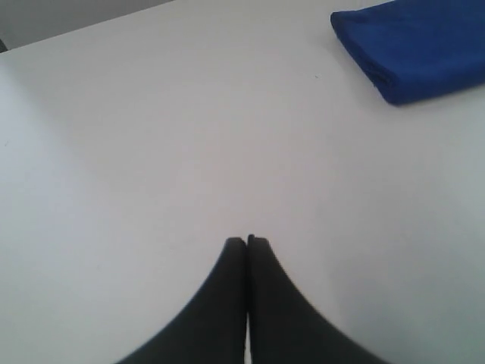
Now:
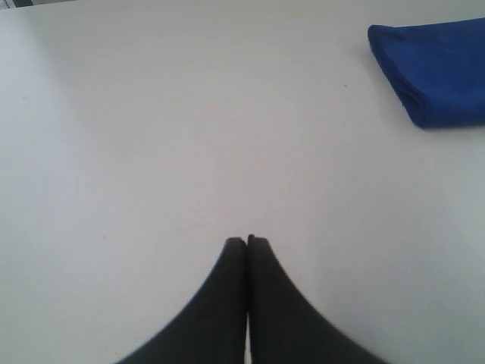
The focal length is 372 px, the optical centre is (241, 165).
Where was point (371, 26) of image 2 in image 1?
[333, 14]
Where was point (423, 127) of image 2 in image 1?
[396, 105]
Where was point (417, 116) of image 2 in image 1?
[388, 94]
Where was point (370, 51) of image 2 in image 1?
[336, 38]
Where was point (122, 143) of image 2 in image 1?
[107, 171]
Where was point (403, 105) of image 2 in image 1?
[374, 86]
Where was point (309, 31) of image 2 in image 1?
[275, 29]
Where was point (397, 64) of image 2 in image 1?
[363, 46]
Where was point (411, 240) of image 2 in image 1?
[399, 217]
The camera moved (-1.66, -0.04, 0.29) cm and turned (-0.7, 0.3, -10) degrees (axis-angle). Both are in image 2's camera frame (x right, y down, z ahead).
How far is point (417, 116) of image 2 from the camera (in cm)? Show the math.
In image 1: (388, 94)
Lens distortion: small
With the camera's turn undone = (388, 94) rotated by (0.7, -0.3, 10) degrees = (397, 116)
Disparity in x = 397 − 417 = -20 px
Pixels from centre = 397 − 241 = 156 px
Depth = (focal length × move right − pixels from centre × move ahead) / disparity = (372 × (-1.66) − 156 × 0.29) / (-20) = (-617.52 − 45.24) / (-20) = -662.76 / (-20) = 33.1 cm
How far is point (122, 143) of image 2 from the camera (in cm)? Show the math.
In image 1: (107, 171)
Lens distortion: small
With the camera's turn undone = (107, 171) rotated by (0.7, -0.3, 10) degrees = (106, 143)
Disparity in x = 106 − 122 = -16 px
Pixels from centre = 106 − 241 = -135 px
Depth = (focal length × move right − pixels from centre × move ahead) / disparity = (372 × (-1.66) − (-135) × 0.29) / (-16) = (-617.52 − (-39.15)) / (-16) = -578.37 / (-16) = 36.1 cm
